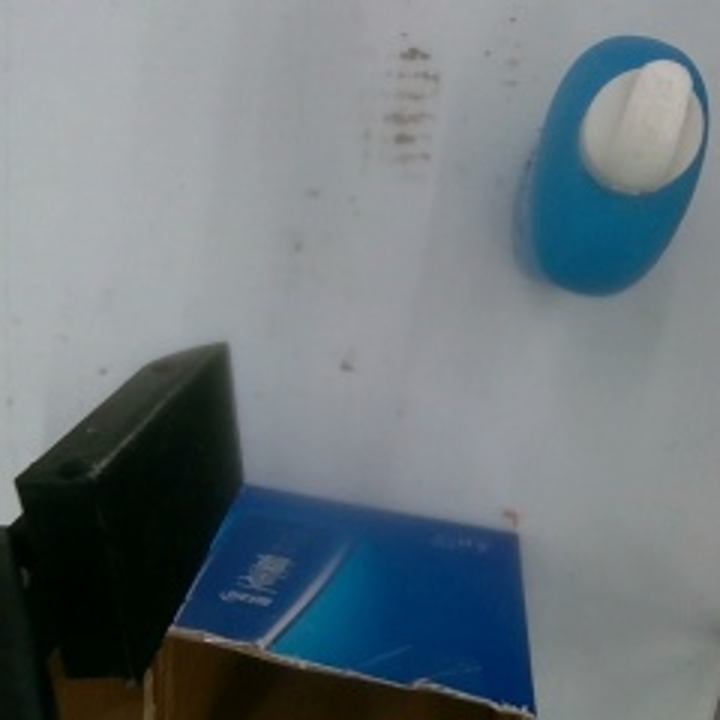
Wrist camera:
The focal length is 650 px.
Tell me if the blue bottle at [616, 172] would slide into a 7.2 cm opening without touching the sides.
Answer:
Yes
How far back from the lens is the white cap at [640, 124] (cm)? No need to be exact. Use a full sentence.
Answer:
Relative to the camera, the white cap at [640, 124] sits at a depth of 17 cm.
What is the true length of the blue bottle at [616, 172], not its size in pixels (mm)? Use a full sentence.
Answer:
From one end to the other, the blue bottle at [616, 172] is roughly 80 mm.
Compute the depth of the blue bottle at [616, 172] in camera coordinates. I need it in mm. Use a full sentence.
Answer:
The blue bottle at [616, 172] lies at roughly 183 mm from the camera.
